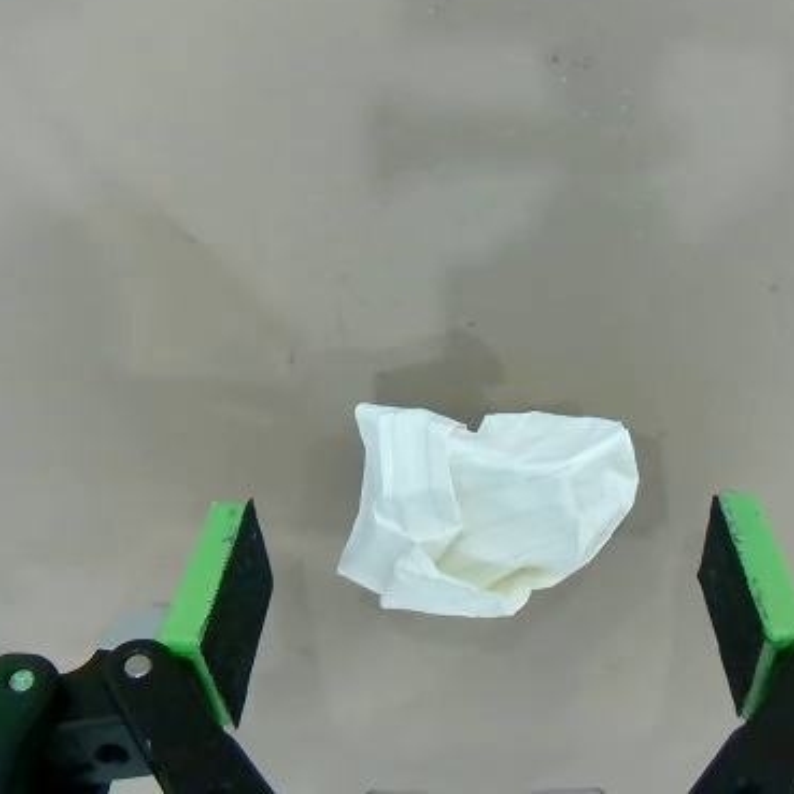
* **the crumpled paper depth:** 13.2 centimeters
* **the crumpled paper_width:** 4.8 centimeters
